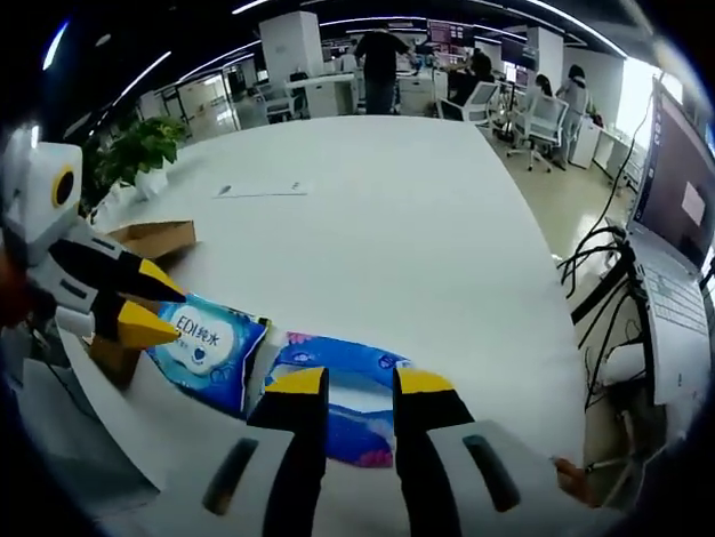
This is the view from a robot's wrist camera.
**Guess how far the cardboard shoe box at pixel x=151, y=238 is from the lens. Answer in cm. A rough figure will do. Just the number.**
27

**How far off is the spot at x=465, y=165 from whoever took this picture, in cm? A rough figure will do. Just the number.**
50

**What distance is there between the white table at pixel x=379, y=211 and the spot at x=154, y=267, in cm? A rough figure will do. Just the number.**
34

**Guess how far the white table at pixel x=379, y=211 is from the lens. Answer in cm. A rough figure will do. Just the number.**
40

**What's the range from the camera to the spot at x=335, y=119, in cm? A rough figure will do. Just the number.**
83

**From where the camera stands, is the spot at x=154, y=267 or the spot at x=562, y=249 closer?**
spot at x=154, y=267

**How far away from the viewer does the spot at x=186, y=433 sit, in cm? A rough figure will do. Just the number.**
18

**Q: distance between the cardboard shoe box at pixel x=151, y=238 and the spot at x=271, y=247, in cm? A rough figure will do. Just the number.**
21

